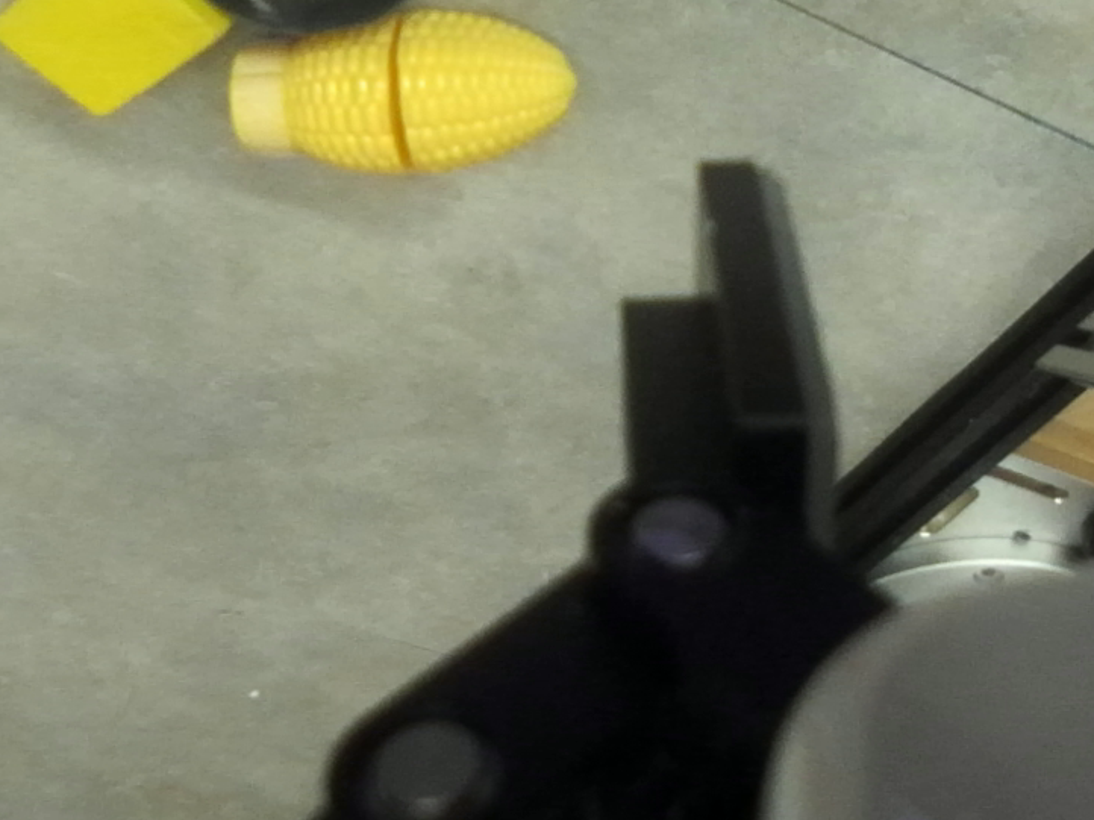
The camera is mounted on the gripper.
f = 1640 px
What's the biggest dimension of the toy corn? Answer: ~7.9 centimetres
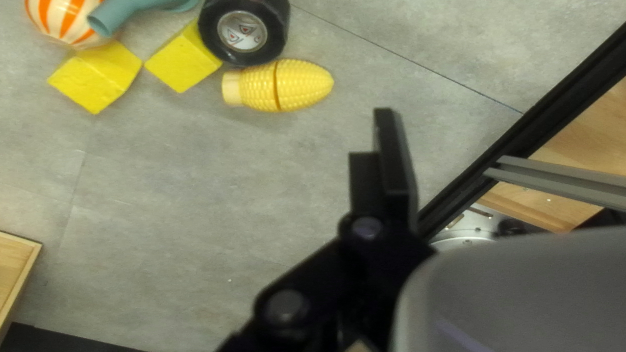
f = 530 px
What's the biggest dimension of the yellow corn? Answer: ~7.9 centimetres
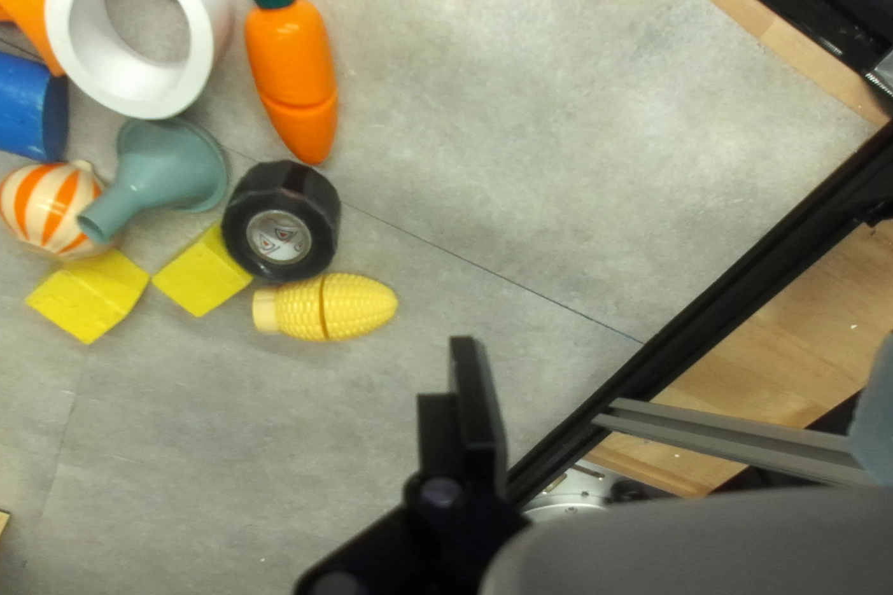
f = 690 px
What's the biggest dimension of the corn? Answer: ~7.9 centimetres
